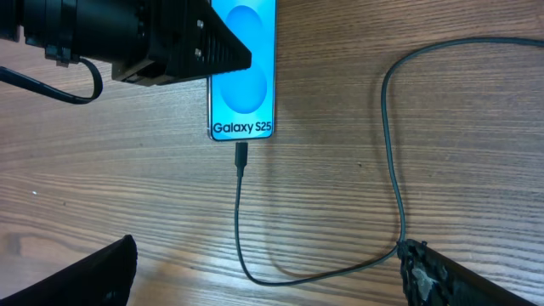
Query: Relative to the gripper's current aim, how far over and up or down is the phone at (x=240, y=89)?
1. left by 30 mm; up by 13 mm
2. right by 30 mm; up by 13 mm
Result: 1.
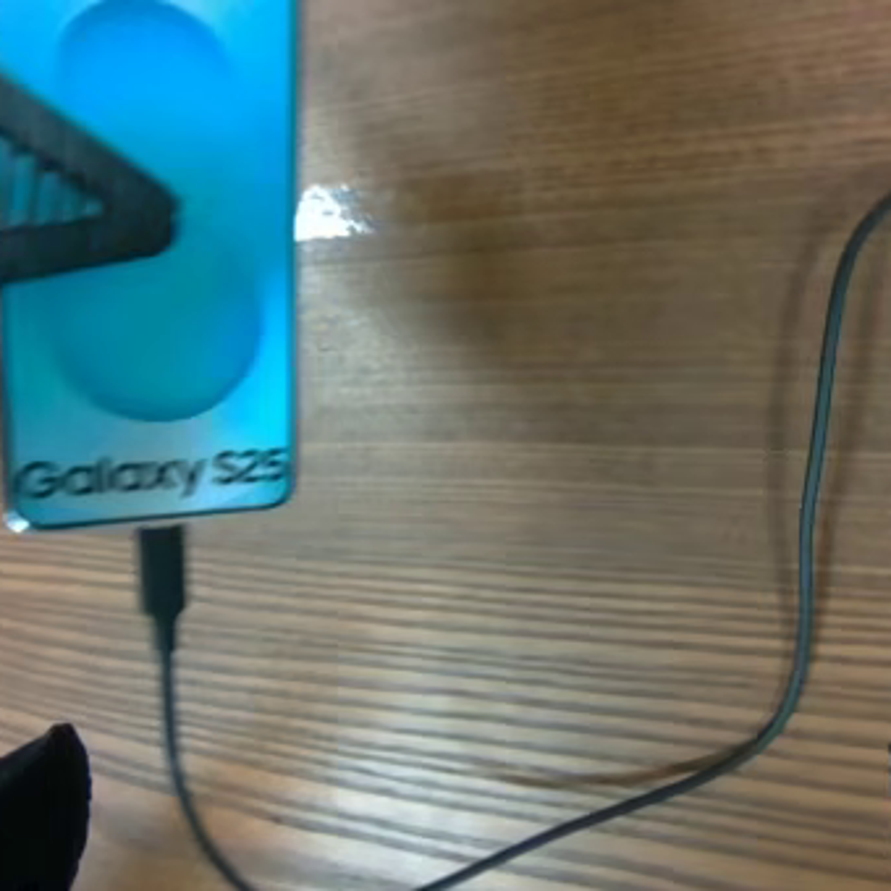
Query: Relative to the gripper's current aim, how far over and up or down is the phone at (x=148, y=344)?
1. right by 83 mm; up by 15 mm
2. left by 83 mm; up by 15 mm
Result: 2.
